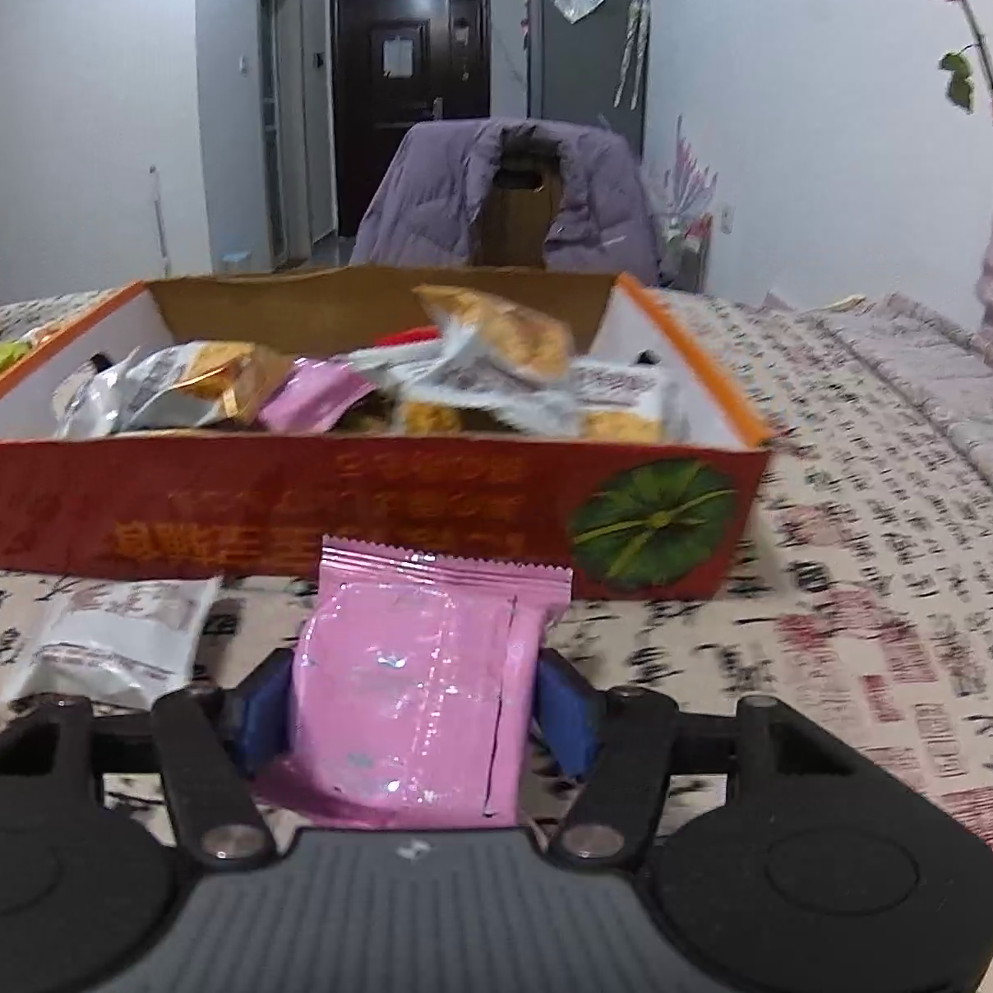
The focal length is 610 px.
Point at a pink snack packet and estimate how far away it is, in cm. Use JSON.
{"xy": [415, 657], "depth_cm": 13.5}
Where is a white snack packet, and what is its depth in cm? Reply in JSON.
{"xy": [114, 642], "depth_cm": 18.5}
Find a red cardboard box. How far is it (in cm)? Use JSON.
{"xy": [644, 519], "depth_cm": 19.7}
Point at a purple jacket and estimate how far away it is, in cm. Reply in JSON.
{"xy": [434, 189], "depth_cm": 103.8}
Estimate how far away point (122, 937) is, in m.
0.04
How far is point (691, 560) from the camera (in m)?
0.21
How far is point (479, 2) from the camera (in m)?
3.25
